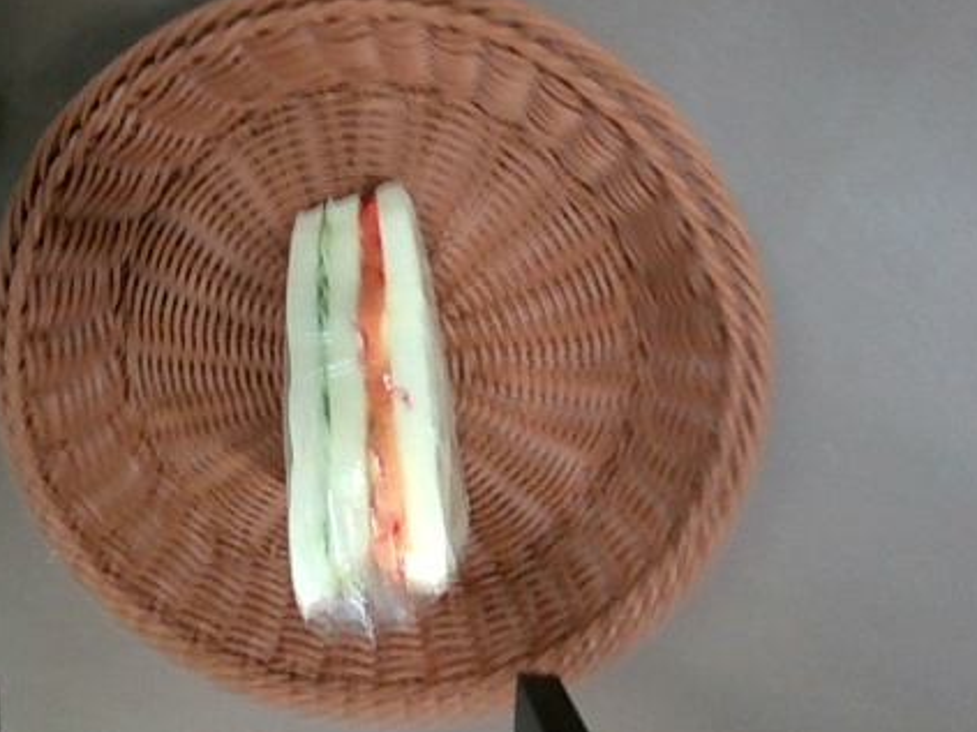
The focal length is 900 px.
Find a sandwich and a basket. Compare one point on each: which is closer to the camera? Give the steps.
Sandwich: at (370, 407), depth ≈ 29.6 cm
Basket: at (613, 303), depth ≈ 35.5 cm
Compare the depths: 29.6 < 35.5
Answer: sandwich
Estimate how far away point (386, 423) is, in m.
0.293
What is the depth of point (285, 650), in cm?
37.5
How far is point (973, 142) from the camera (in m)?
0.337
